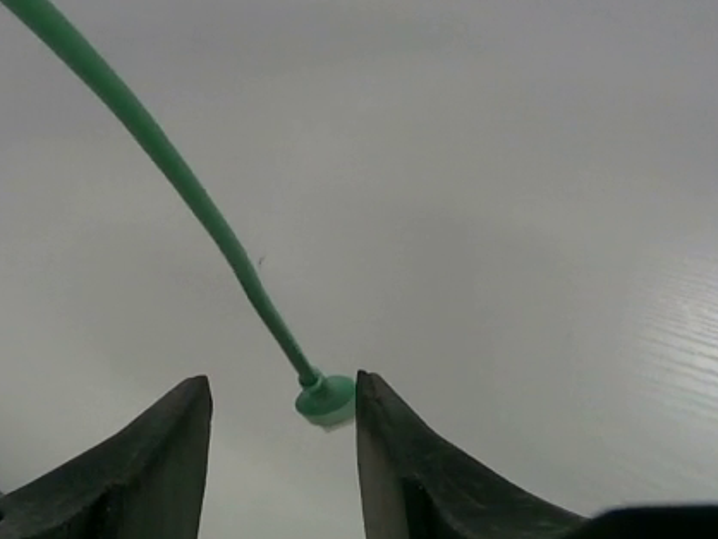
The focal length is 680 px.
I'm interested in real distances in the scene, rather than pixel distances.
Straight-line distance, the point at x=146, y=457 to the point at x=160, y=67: forty-three centimetres.
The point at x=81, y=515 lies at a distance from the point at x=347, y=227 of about thirty centimetres.
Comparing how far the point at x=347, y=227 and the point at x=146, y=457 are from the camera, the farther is the point at x=347, y=227.
